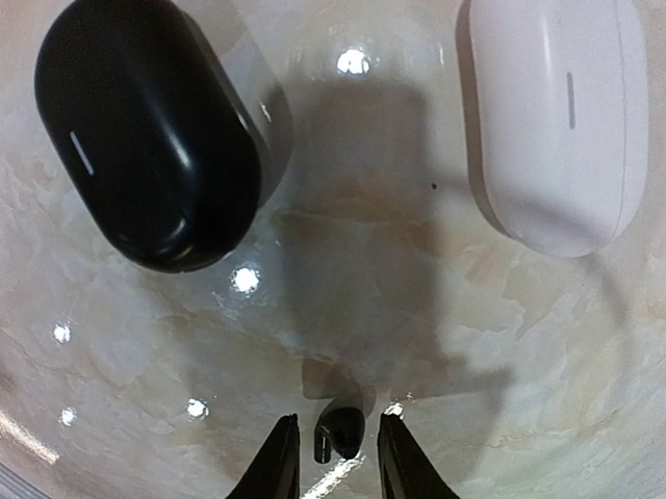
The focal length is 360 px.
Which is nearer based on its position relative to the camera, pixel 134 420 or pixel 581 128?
pixel 581 128

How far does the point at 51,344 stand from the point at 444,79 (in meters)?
0.16

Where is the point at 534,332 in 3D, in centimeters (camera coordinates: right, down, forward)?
(6.0, 2.5, 9.4)

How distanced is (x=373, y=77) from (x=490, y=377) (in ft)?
0.31

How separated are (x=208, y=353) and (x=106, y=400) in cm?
6.3

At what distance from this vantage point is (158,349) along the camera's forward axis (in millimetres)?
101

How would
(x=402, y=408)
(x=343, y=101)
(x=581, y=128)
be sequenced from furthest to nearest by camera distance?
(x=402, y=408) > (x=343, y=101) > (x=581, y=128)

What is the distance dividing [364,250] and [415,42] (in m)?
0.05

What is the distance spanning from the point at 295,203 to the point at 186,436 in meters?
0.10

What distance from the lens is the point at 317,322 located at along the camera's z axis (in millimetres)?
94

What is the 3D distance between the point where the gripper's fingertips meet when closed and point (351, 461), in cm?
3.8

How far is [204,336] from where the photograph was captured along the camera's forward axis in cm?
9.8

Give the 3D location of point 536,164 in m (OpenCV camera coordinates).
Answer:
(0.037, -0.015, 0.057)

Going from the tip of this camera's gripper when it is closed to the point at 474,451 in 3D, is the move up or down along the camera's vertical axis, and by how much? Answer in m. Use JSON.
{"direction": "down", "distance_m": 0.027}

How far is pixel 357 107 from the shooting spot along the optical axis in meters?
0.07

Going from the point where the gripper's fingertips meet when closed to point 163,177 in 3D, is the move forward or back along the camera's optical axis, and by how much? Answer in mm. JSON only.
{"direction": "back", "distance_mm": 36}

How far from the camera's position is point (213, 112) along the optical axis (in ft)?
0.19

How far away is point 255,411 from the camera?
0.357 feet

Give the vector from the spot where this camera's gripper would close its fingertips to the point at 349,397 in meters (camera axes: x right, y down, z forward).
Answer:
(0.003, -0.006, 0.011)

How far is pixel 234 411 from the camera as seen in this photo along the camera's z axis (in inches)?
4.31

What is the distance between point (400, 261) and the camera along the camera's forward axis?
0.09 m

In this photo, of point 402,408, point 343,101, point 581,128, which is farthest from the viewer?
point 402,408

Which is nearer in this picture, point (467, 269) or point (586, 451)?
point (467, 269)

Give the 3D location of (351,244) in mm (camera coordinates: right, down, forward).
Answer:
(4, -1, 85)

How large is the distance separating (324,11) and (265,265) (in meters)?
0.06

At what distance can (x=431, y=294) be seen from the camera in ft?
0.29

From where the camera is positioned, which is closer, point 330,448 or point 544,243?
point 544,243
